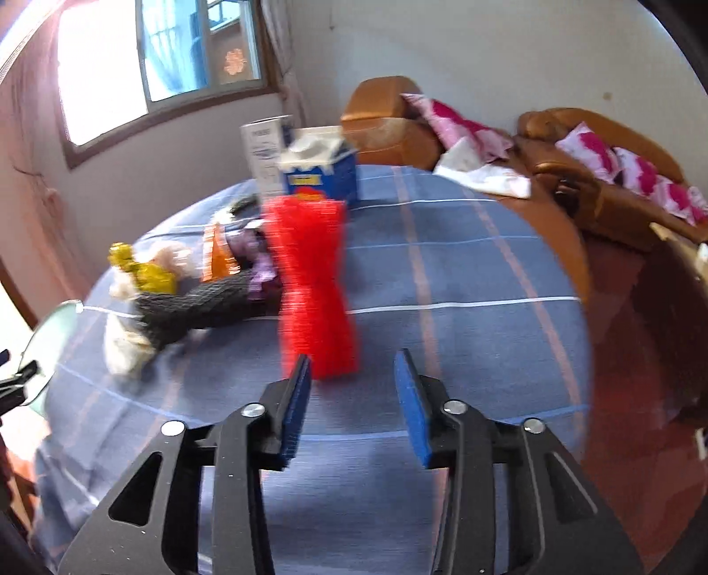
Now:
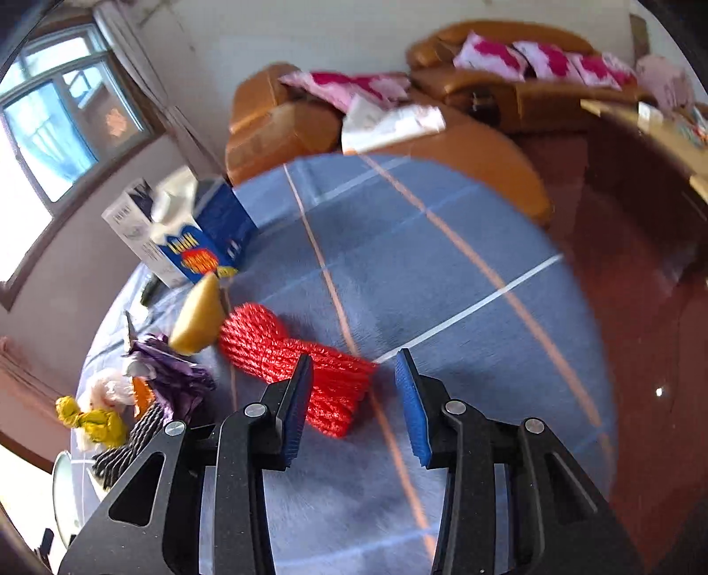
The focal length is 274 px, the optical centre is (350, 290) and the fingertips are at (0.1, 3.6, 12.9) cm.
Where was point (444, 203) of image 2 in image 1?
[515, 237]
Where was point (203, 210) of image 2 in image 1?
[337, 163]
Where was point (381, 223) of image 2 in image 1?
[463, 232]
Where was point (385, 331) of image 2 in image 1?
[451, 291]
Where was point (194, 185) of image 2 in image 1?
[338, 141]
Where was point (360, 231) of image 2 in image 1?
[446, 232]
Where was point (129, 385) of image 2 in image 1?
[201, 262]
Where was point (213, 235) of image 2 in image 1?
[333, 185]
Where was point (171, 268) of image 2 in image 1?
[279, 194]
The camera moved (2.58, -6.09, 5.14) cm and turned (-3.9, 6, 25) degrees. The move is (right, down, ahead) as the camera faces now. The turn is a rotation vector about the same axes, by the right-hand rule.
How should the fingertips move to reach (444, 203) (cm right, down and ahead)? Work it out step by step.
In image 1: (515, 237)
Lens distortion: too large to triangulate
Depth by eye ≈ 19.7 cm
Right of the camera ≈ 7.3 cm
Down from the camera ≈ -6.8 cm
Offset = (right, down, depth) - fingertips = (7.3, -6.8, 19.7) - (0.1, 3.6, 12.9) = (7.2, -10.4, 6.8) cm
Between the fingers? no
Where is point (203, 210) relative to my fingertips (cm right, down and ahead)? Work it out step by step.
In image 1: (337, 163)
Lens distortion: noticeable, but triangulation still works here
With the camera's turn undone = (337, 163) rotated by (3.9, -6, -25) degrees = (248, 162)
Disparity in y = 162 - 210 = -48 px
Pixels from centre = 162 - 290 = -128 px
Depth = (focal length × move down - pixels from centre × move ahead) / disparity = (274 × (-6.09) - (-128) × 5.14) / (-48) = (-1668.66 - (-657.92)) / (-48) = -1010.74 / (-48) = 21.1 cm
Right of the camera ≈ -13.1 cm
Down from the camera ≈ -7.1 cm
Offset = (right, down, depth) - fingertips = (-13.1, -7.1, 21.1) - (0.1, 3.6, 12.9) = (-13.2, -10.7, 8.2) cm
Between the fingers? no
